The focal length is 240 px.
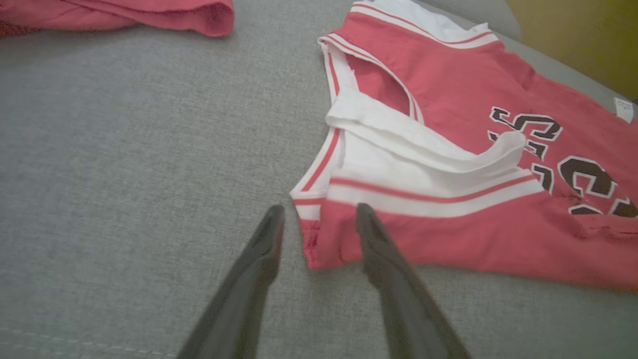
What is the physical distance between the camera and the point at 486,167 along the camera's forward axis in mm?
144

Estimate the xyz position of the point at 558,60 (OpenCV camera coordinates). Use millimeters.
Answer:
(550, -298, 525)

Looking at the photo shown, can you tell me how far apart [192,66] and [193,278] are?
0.14m

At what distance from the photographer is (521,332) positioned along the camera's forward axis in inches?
5.85

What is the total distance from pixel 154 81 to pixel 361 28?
179mm

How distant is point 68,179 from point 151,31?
0.392 feet

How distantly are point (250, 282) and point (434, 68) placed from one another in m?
0.23

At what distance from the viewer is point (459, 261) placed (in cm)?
14.5

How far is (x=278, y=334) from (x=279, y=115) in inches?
5.07

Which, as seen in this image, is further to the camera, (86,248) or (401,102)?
(401,102)

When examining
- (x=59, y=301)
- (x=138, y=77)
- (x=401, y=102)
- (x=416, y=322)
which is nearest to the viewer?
(x=416, y=322)

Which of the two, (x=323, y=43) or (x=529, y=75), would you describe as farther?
(x=529, y=75)

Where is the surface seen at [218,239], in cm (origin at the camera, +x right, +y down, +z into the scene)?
(-5.3, 2.6, 12.7)

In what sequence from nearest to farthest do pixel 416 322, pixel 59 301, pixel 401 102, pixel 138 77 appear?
pixel 416 322, pixel 59 301, pixel 138 77, pixel 401 102

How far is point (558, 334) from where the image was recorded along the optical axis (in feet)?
0.51

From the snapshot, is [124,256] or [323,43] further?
[323,43]

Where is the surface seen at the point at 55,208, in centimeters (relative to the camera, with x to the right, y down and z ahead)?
(-12.9, 0.9, 11.3)

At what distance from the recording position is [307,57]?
0.19 meters

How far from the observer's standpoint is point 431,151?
0.15 meters

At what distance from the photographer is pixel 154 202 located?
126mm

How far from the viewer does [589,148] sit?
21.7 cm

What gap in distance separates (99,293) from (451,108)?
0.25 metres

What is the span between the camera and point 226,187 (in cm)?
13.7
